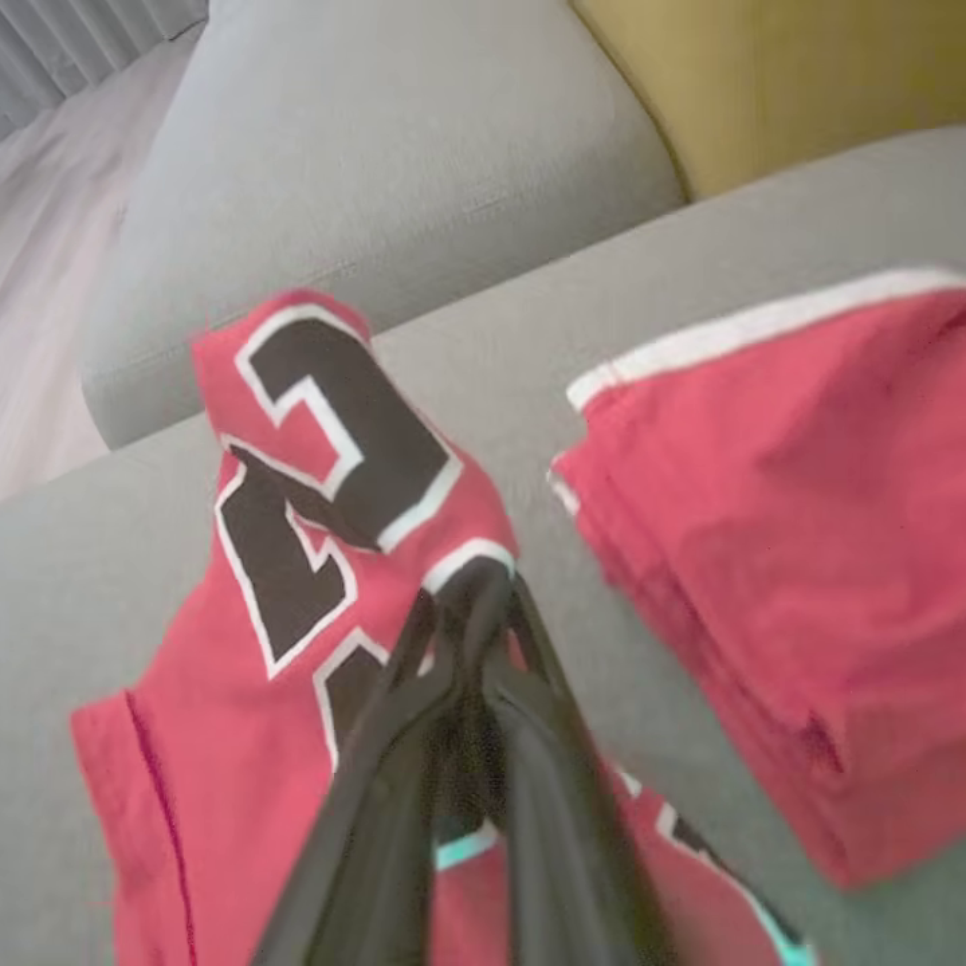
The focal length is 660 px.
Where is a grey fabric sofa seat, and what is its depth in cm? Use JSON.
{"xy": [405, 142], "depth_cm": 54.6}
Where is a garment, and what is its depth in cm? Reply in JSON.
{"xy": [913, 525], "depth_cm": 17.7}
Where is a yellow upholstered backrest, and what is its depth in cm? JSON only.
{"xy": [776, 82], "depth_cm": 39.5}
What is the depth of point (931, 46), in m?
0.368
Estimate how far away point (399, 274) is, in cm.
51.9
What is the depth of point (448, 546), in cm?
8.8
